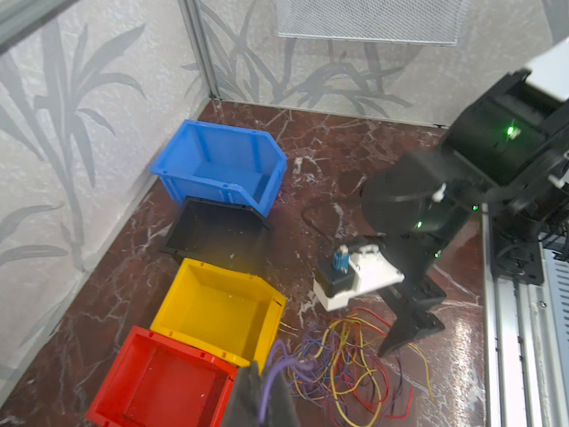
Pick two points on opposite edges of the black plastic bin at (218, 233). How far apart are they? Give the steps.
Actual size: about 18.3 cm
Opposite edges: (171, 227), (268, 243)
Apparent size = sqrt((268 - 171)^2 + (243 - 227)^2) = 98 px
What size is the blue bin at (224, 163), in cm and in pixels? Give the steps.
Actual size: about 26.3 cm
Opposite edges: (158, 157), (283, 176)
Apparent size = sqrt((283 - 158)^2 + (176 - 157)^2) = 126 px
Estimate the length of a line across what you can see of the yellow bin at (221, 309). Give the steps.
Actual size: about 18.2 cm
Opposite edges: (170, 289), (276, 333)
Apparent size = sqrt((276 - 170)^2 + (333 - 289)^2) = 115 px
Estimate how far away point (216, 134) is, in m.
0.67
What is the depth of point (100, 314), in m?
0.56
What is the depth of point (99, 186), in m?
0.65
